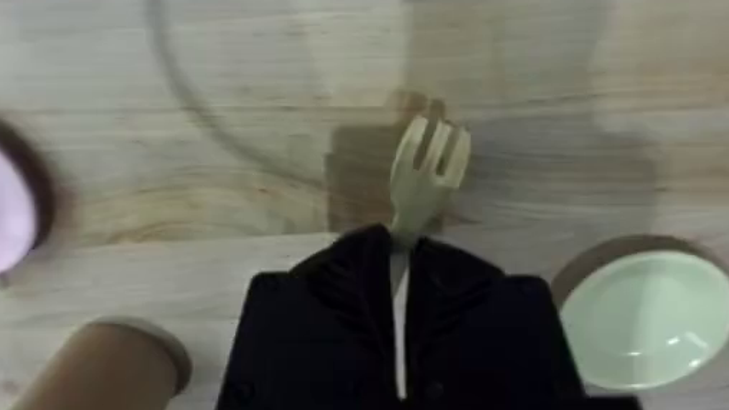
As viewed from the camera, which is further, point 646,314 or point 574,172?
point 646,314

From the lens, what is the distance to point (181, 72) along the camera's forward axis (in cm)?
20.0

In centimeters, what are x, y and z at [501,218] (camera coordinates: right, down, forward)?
(5.9, 0.6, 22.1)

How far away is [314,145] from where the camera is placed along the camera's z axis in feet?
0.692

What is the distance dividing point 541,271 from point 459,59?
0.104 meters

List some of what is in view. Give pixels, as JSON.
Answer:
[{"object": "fork", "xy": [422, 172]}]

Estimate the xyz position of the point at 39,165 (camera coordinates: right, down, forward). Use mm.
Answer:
(-132, -16, 223)

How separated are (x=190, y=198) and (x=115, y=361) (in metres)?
0.085

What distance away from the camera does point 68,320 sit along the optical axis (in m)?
0.263

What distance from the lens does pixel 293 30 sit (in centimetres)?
19.0

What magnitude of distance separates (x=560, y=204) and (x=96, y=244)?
0.203 meters

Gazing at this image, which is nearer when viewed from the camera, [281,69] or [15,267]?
[281,69]

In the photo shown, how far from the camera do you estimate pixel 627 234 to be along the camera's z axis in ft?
0.725

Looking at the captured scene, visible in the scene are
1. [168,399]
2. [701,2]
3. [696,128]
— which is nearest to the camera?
[701,2]

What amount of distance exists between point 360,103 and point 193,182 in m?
0.079

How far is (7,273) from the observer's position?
9.87 inches

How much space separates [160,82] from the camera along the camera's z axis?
20.3cm

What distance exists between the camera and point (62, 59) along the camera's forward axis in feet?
0.660
